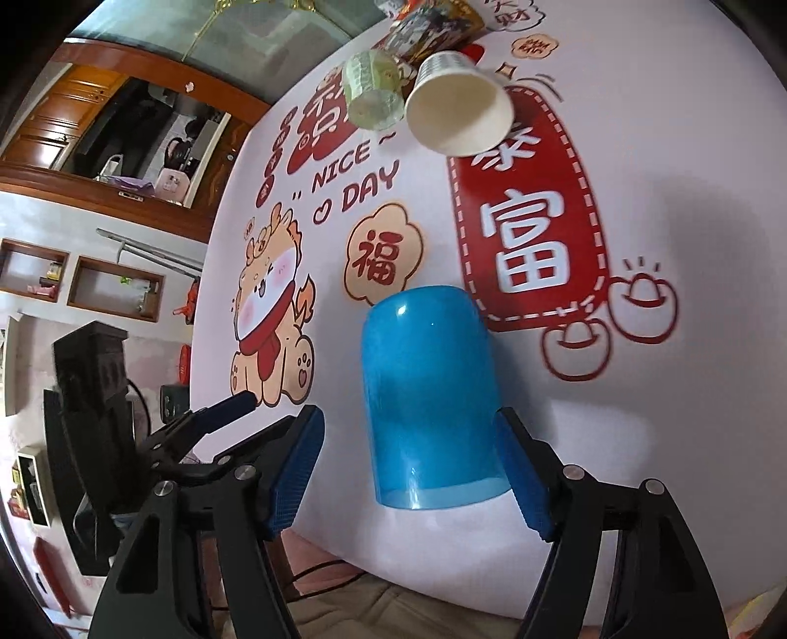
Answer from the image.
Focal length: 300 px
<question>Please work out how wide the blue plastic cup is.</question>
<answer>0.063 metres</answer>
